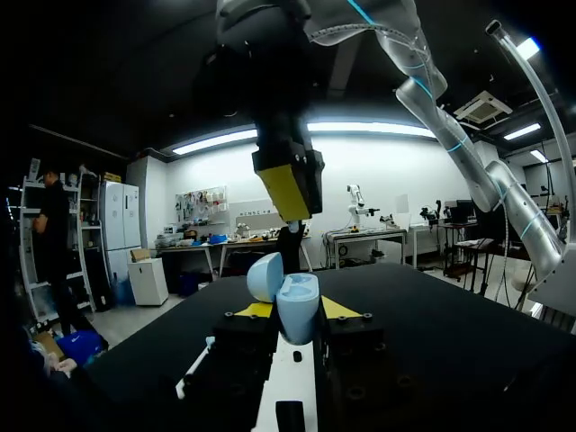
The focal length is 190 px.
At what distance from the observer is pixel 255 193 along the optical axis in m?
3.113

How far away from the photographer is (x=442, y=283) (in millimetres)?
370

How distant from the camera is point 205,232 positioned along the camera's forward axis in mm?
3083

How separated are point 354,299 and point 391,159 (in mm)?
3386

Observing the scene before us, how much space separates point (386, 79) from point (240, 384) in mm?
3654

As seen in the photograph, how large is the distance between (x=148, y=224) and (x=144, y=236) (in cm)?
22.2

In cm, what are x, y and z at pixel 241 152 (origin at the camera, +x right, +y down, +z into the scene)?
(-108.4, -135.0, 315.9)

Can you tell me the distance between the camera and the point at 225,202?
121.73 inches

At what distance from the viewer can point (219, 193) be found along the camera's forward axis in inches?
122.13

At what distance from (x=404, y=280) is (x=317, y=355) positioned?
365 millimetres

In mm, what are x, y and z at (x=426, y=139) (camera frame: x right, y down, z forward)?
(2633, -1830, 3067)

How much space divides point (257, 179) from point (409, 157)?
9.398 ft

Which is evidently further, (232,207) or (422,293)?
(232,207)

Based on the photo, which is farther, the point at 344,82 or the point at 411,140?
the point at 411,140

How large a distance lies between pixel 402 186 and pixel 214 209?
337.7 centimetres

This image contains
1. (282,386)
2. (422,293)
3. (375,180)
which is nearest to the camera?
(282,386)

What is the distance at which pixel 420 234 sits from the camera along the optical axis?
120.64 inches

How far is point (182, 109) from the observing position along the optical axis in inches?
98.04

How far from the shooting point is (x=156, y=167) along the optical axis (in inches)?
112.17

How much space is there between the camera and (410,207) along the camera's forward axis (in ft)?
9.851

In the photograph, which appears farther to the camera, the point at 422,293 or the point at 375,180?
the point at 375,180

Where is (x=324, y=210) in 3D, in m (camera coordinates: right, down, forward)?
(0.374, -0.267, 3.052)

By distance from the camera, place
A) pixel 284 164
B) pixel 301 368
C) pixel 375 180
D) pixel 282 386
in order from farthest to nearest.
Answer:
1. pixel 375 180
2. pixel 301 368
3. pixel 282 386
4. pixel 284 164
